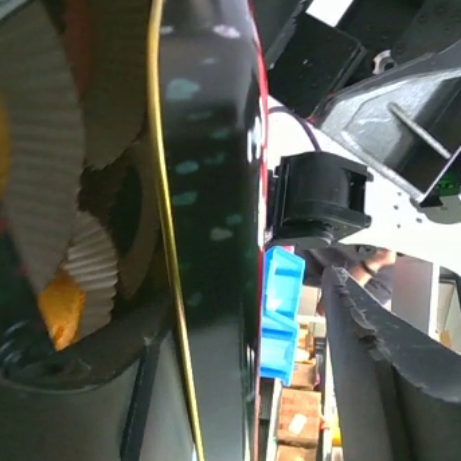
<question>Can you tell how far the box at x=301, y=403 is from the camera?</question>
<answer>364 centimeters.</answer>
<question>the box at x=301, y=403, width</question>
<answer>28 centimeters.</answer>
